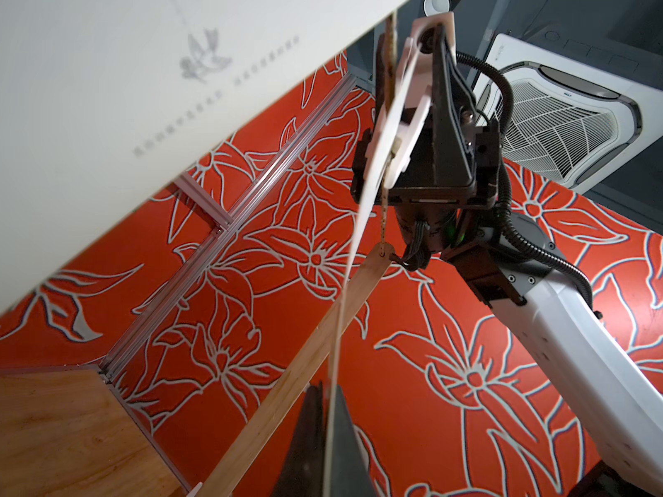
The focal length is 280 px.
- Give me the depth of the point at (x=584, y=159). A rough figure will do. Tell me briefly.
- Maybe 1709 mm.
- Quick one: the point at (x=643, y=33) nearer the lens than the point at (x=47, y=452)? Yes or no?
- no
- How far from the camera would you say the point at (x=148, y=326) is? A rough figure will do. Tell me briefly.
- That's 648 mm.
- Please determine how far apart the point at (x=584, y=159) and the point at (x=545, y=449) are. A rough figure will do. Tell me briefly.
- Roughly 1848 mm.
- Checking: how far is the point at (x=273, y=346) from my camera right now? A rough figure will do. Tell me briefly.
- Close to 633 mm.
- is the point at (x=545, y=449) further away than 200 mm from cam
Yes or no?
- yes
- How far is the point at (x=148, y=326) located from the point at (x=47, y=452)? A rough figure will do. Tell me briefly.
- Approximately 293 mm.
